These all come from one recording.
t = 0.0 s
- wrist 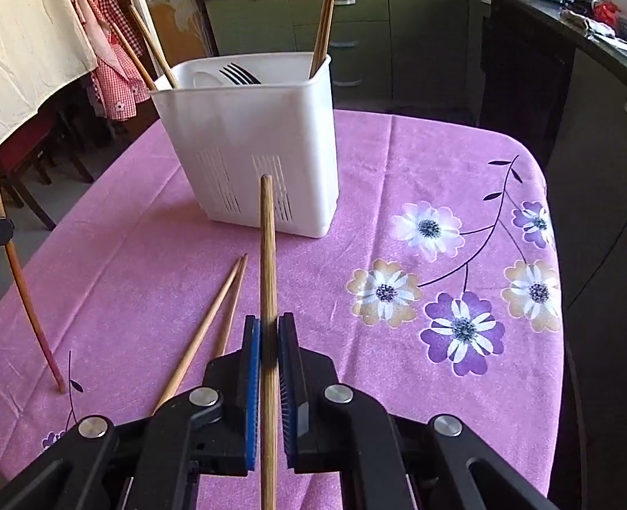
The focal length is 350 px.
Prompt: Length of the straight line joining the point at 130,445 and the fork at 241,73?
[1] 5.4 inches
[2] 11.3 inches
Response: [2]

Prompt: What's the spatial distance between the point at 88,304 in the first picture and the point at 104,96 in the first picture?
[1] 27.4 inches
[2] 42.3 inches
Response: [2]

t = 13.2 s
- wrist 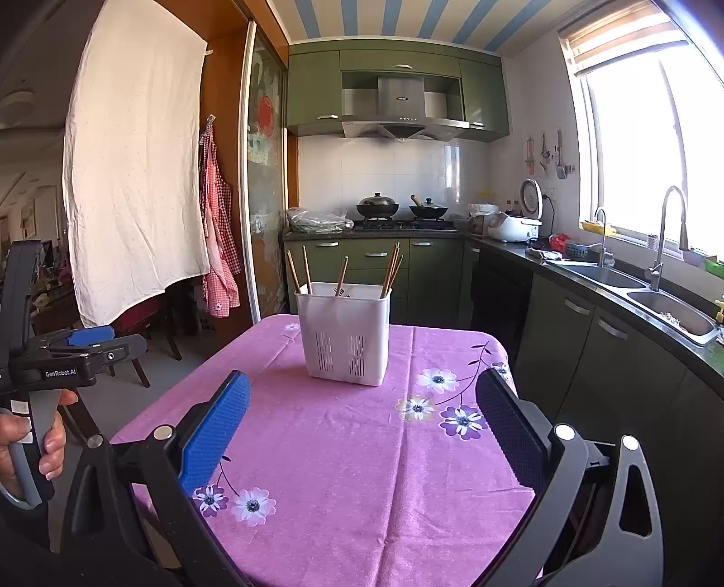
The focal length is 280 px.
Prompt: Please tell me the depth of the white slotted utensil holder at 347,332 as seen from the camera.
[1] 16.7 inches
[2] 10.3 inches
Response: [1]

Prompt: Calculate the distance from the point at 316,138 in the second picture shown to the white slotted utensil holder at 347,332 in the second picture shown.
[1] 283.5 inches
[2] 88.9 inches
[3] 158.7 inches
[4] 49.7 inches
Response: [2]

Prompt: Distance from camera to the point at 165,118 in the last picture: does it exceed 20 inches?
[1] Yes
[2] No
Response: [1]

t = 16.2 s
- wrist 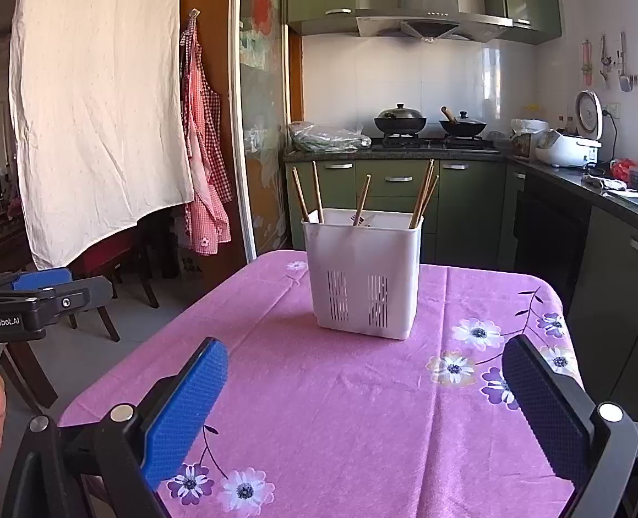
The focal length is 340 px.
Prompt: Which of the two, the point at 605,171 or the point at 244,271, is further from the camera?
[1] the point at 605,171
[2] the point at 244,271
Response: [1]

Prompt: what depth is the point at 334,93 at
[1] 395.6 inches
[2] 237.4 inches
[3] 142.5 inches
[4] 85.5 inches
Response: [4]

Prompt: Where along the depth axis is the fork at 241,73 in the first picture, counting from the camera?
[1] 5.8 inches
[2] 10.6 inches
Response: [2]

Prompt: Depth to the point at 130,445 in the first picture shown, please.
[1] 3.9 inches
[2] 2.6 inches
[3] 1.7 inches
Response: [2]

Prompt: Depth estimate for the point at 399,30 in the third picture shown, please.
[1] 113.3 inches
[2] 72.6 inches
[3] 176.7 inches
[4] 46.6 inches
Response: [2]

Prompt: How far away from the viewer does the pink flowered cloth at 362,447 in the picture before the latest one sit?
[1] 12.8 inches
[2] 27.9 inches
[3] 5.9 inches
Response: [1]

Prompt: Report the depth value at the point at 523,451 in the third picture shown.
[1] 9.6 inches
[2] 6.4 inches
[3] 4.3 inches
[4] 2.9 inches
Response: [1]

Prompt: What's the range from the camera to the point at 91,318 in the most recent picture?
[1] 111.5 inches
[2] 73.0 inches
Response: [2]

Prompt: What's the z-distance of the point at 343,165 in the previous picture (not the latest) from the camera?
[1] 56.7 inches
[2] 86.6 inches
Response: [2]

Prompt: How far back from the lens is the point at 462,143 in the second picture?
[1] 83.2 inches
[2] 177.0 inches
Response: [1]

